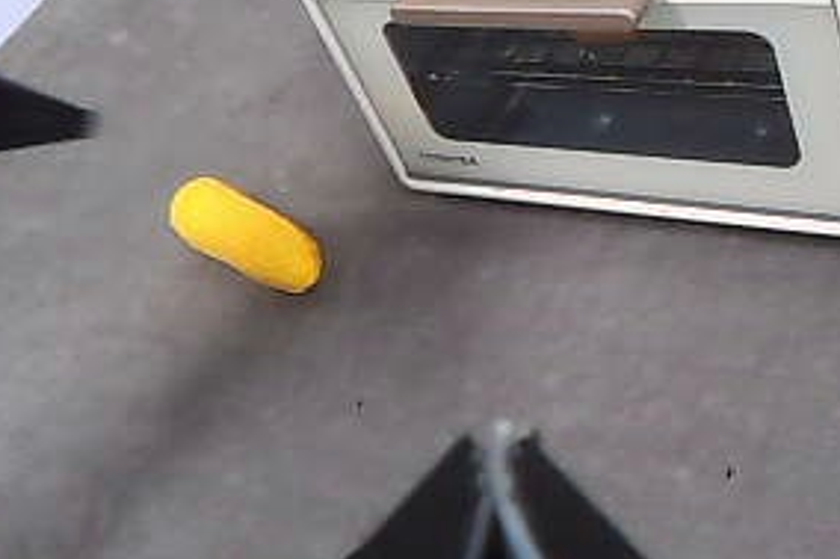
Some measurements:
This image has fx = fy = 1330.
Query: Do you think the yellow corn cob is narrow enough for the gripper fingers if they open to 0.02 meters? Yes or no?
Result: No.
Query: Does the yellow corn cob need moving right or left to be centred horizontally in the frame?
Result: right
